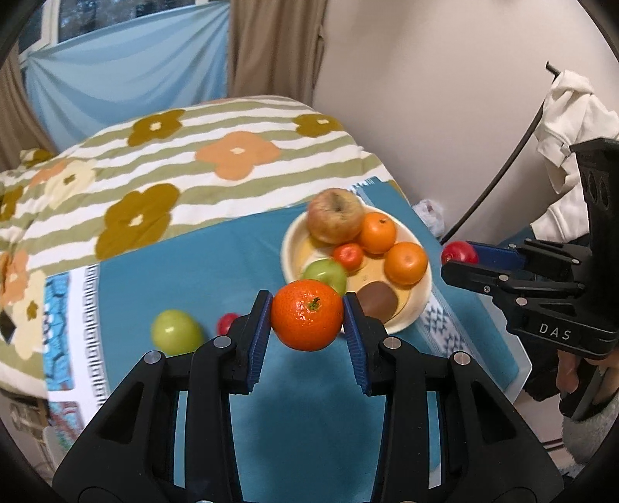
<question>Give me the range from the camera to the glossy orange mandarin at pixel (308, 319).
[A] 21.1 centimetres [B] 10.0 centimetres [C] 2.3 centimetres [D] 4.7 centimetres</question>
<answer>[B] 10.0 centimetres</answer>
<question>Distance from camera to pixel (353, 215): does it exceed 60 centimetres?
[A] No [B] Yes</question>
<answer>[A] No</answer>
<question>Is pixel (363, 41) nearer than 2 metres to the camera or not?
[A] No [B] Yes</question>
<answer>[B] Yes</answer>
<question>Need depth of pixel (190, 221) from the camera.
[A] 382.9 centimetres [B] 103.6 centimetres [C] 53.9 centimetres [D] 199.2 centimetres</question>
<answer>[C] 53.9 centimetres</answer>
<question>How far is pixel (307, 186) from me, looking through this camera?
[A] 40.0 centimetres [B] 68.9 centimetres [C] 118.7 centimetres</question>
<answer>[B] 68.9 centimetres</answer>
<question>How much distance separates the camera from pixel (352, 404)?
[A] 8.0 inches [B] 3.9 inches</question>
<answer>[A] 8.0 inches</answer>
